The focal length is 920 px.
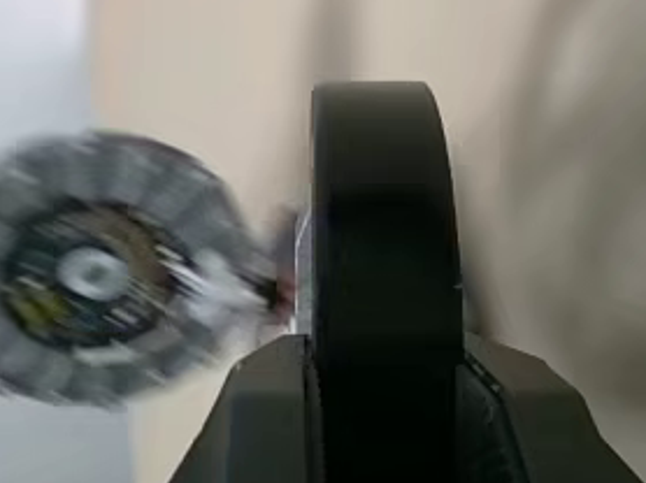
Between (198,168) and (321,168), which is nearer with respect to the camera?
(321,168)

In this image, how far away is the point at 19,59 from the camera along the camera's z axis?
81.2 cm

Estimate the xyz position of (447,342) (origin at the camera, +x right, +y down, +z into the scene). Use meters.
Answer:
(0.012, 0.010, 0.086)

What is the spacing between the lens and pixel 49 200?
0.235m

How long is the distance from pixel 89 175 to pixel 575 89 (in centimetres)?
12.3

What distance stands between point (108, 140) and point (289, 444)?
17.3cm

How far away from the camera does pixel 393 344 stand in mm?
86

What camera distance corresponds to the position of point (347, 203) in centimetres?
9.2

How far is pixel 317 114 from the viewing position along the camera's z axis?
0.339 feet

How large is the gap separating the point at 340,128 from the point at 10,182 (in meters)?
0.152

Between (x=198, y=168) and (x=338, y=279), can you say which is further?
(x=198, y=168)

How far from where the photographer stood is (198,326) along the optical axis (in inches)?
10.67

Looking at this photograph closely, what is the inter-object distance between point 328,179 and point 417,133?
0.012 m

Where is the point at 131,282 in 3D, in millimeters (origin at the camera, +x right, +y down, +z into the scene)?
(-55, 12, 259)

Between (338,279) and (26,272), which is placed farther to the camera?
(26,272)

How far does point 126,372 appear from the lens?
0.269 metres

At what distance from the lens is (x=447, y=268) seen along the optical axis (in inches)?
3.54

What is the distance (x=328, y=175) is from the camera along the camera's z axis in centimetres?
9.4

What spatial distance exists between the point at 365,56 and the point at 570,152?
0.340 ft

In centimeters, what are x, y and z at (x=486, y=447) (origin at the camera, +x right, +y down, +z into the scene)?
(1.4, 1.8, 7.8)

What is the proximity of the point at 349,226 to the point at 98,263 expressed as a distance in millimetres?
175
